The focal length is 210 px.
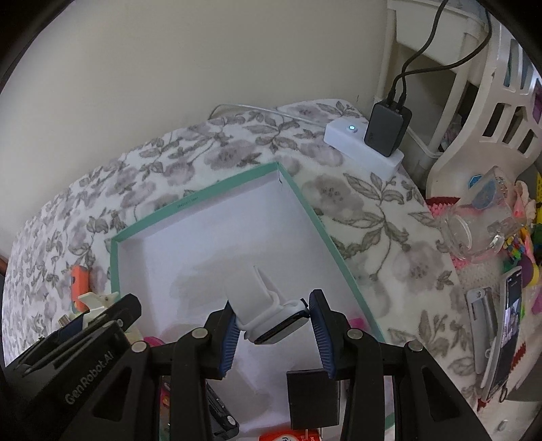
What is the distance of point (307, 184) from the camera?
0.250 meters

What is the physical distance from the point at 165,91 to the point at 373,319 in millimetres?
477

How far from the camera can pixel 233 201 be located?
243 millimetres

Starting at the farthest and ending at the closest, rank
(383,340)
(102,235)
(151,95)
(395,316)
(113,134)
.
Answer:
1. (113,134)
2. (151,95)
3. (102,235)
4. (395,316)
5. (383,340)

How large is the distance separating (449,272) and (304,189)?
21.2cm

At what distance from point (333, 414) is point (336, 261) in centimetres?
13.4

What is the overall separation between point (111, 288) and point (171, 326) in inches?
3.26

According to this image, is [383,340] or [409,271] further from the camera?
[409,271]

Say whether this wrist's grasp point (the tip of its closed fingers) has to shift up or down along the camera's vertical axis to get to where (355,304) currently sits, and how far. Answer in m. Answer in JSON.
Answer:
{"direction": "down", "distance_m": 0.025}

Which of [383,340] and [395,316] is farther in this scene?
[395,316]

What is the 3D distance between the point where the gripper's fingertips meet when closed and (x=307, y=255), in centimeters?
8.6

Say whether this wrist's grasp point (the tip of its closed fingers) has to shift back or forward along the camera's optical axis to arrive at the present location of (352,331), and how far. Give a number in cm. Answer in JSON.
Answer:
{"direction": "back", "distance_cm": 5.3}

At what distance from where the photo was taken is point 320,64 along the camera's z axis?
0.301m

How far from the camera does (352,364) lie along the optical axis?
6.2 cm

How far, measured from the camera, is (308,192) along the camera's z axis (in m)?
0.244

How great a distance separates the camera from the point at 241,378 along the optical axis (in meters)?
0.158

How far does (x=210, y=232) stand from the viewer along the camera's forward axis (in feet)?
0.744

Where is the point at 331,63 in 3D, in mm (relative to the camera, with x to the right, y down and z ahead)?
(115, -356, 299)

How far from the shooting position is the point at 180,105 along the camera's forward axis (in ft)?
1.061

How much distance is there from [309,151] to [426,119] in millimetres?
477

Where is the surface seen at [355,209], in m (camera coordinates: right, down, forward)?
(0.095, -0.035, 0.231)

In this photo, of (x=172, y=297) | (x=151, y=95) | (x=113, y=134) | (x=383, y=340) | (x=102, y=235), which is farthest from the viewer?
(x=113, y=134)

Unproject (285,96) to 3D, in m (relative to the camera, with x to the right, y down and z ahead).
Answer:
(0.022, -0.295, 0.357)

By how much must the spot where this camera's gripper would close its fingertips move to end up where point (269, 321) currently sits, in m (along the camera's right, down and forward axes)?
(-0.004, 0.002, -0.036)

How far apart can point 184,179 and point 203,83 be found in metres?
0.211

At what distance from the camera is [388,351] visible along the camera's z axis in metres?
0.067

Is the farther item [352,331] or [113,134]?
[113,134]
